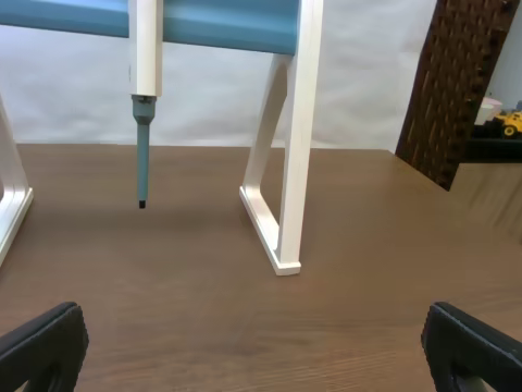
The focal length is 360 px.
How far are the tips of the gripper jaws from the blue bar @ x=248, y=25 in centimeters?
Approximately 26.7cm.
